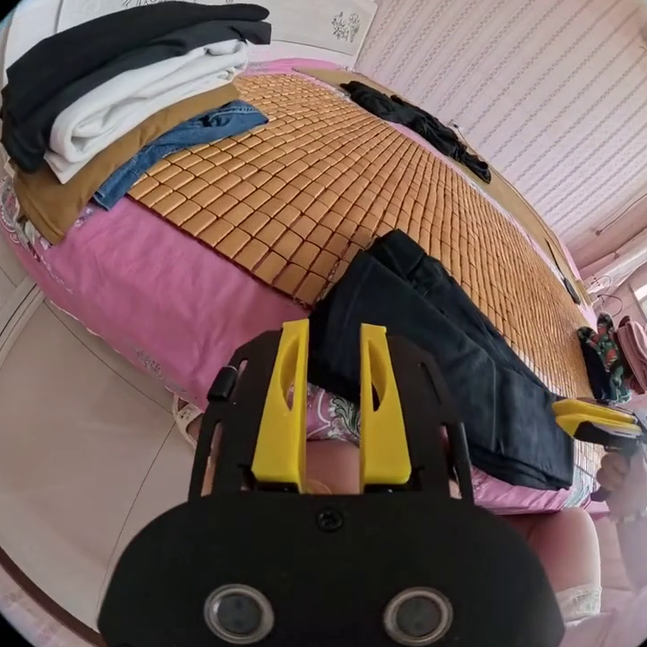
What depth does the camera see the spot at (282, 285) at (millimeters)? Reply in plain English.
It's about 324 millimeters away.

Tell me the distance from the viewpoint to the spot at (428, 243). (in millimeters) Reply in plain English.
About 524 millimeters.

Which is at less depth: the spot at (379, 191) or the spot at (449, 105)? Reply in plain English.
The spot at (379, 191) is nearer the lens.

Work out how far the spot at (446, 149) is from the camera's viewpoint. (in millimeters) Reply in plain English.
1040 millimeters or so.

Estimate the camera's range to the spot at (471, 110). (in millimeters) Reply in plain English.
Looks like 1492 millimeters.

